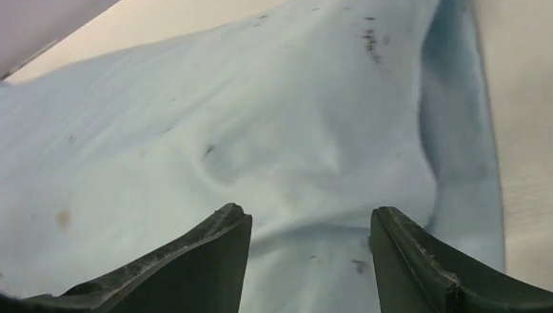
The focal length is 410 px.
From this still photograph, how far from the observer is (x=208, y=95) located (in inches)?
11.09

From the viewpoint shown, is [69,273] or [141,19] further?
[141,19]

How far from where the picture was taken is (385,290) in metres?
0.114

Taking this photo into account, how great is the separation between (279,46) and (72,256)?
0.234 meters

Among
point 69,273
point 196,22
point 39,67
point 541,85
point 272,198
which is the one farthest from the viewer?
point 39,67

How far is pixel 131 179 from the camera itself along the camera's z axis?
313 millimetres

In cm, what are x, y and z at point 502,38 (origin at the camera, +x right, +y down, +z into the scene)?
(18.0, -9.4, 31.2)

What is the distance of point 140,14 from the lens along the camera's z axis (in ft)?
2.028

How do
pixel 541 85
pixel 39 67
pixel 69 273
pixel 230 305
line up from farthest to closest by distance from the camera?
pixel 39 67 → pixel 69 273 → pixel 541 85 → pixel 230 305

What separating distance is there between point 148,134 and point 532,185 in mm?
280

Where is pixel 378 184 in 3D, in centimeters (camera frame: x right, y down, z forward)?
(5.8, 1.6, 23.1)

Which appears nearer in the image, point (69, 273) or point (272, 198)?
point (272, 198)

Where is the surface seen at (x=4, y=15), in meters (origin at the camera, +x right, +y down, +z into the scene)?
(-0.432, -0.225, 0.701)

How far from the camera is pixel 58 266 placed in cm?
34.9

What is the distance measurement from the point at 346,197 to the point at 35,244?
0.889 ft

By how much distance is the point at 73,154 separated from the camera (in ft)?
1.108

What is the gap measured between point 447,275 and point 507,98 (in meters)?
0.276

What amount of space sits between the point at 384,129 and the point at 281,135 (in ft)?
0.208

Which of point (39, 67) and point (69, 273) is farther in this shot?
point (39, 67)

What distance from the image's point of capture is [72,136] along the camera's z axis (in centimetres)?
33.9

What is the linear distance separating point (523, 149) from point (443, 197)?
69 millimetres

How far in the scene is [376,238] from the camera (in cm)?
13.3

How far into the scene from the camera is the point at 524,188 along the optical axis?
28.5 cm
